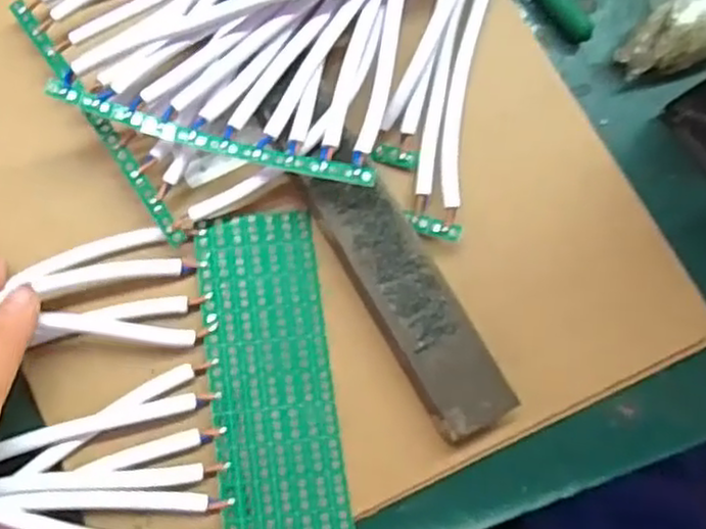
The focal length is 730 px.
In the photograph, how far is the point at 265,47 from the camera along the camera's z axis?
0.28 metres

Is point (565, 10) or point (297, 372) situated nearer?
point (297, 372)

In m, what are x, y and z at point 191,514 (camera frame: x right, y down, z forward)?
(-0.062, 0.093, 0.272)

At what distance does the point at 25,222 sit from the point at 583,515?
2.936 feet

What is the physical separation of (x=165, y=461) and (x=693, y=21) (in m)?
0.28

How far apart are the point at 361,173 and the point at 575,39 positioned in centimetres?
13.3

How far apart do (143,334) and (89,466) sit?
53mm

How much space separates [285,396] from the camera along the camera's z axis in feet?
0.94

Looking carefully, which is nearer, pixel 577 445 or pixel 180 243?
pixel 180 243

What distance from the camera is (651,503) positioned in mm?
937

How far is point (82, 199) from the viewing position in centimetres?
29.1

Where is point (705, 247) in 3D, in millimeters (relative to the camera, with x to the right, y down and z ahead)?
(142, -9, 341)

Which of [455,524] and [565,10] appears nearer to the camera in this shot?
[455,524]

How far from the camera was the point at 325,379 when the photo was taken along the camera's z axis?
293 mm

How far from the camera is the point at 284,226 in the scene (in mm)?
299

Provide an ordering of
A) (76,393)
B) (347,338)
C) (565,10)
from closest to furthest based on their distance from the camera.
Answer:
(76,393)
(347,338)
(565,10)

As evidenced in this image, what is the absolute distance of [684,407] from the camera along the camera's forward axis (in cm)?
32.6

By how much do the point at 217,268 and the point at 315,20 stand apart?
0.11 meters

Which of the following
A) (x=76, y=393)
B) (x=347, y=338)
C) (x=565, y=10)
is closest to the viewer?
(x=76, y=393)

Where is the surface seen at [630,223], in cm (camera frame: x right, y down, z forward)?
(10.9, -1.8, 32.6)

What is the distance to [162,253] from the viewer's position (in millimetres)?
282

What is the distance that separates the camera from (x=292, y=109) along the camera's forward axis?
283 millimetres

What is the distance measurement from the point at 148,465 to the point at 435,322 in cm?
12.2
